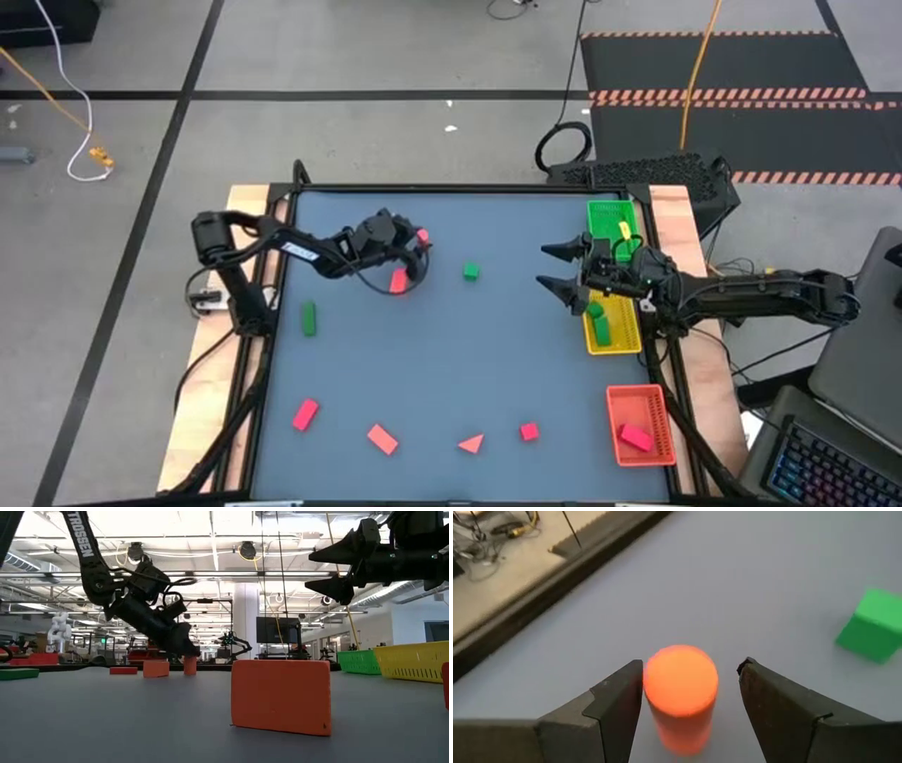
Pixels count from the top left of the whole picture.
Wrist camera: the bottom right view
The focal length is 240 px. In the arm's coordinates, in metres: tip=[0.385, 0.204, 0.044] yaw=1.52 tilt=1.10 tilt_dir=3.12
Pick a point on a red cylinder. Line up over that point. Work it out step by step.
Red cylinder: pixel (681, 686)
Spot straight below the gripper: (689, 674)
Error right in the image ≈ -0.003 m
Error up in the image ≈ -0.011 m
Image right, in the arm's axes = (cos(yaw), sin(yaw)) = (cos(1.52), sin(1.52)) = (0.051, 0.999)
Image up, in the arm's axes = (-sin(yaw), cos(yaw)) = (-0.999, 0.051)
Move = error right × image right + error up × image up = -0.003 × (0.051, 0.999) + (-0.011) × (-0.999, 0.051) = (0.011, -0.004) m
Target = tip + move = (0.385, 0.204) + (0.011, -0.004) = (0.396, 0.200) m
Length of the move = √(0.011² + (-0.004)²) = 0.012 m
Lined up already (within 0.02 m)? 0.012 < 0.02, so yes
